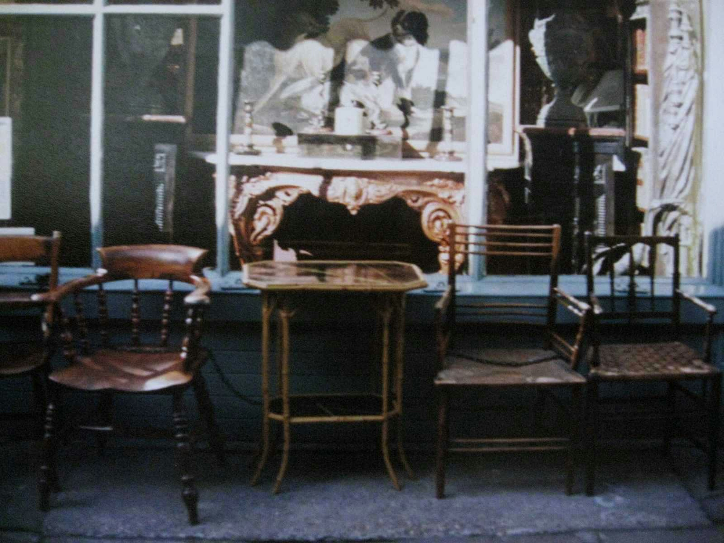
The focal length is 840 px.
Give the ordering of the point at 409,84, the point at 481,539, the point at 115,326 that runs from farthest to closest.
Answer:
the point at 409,84 > the point at 115,326 > the point at 481,539

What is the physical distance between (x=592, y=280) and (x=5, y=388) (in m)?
2.94

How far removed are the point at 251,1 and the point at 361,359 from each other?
1975mm

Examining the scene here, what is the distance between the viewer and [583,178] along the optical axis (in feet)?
14.4

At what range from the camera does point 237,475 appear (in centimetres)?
389

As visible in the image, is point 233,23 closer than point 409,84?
Yes

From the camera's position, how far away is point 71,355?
11.7ft

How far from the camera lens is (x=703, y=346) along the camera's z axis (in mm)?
4238

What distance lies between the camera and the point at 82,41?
4.20 metres

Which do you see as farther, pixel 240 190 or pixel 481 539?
pixel 240 190

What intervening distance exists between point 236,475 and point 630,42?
2.93 m

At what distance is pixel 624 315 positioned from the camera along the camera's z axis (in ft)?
13.1

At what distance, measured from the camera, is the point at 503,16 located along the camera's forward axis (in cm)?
435

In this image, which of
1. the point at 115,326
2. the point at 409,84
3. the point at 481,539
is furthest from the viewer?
the point at 409,84

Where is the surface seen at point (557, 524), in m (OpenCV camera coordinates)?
(0.80, 1.04, 3.44)

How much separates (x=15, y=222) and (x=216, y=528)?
1948 mm

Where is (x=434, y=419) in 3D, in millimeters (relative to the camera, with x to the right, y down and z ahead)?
(368, 747, 4250)

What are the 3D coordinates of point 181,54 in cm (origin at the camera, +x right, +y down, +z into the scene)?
(-91, -110, 423)

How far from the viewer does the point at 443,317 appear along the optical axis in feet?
12.6

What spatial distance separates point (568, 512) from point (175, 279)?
2020 millimetres

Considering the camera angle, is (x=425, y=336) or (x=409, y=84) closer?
(x=425, y=336)

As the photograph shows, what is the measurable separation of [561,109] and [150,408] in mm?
2613

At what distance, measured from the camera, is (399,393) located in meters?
3.74
